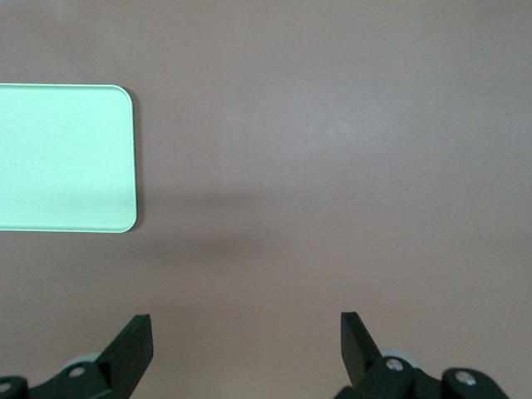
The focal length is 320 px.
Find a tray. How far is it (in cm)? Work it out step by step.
Position in the image: (67, 145)
Opposite edges: (68, 85), (68, 231)
Apparent size = 231 - 85 = 146 px
True size ≈ 26.7 cm
Distance = focal length × true size / apparent size = 320 × 26.7 / 146 = 58.5 cm
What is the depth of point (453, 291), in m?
0.608
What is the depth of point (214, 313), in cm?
62.6
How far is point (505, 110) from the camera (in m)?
0.559
